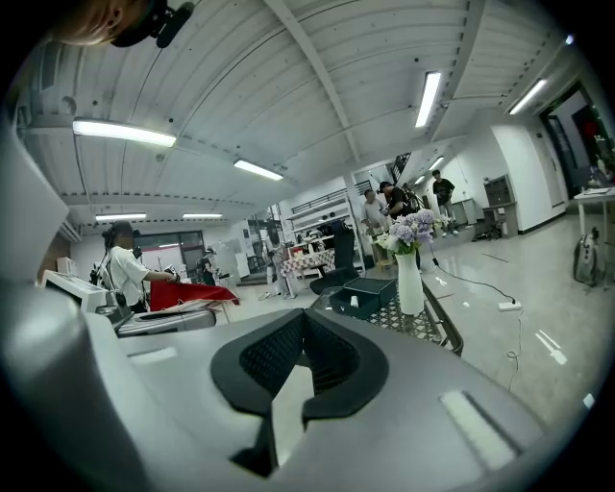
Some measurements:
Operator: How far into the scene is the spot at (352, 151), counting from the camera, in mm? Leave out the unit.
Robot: 3184
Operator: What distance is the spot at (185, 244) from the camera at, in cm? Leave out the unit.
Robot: 449.4
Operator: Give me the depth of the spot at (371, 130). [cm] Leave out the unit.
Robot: 243.2
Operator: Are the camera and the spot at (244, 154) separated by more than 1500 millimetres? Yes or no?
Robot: yes
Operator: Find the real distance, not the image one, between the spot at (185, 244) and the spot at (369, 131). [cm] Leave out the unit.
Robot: 661.5
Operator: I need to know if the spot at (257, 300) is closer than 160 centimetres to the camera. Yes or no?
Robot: no
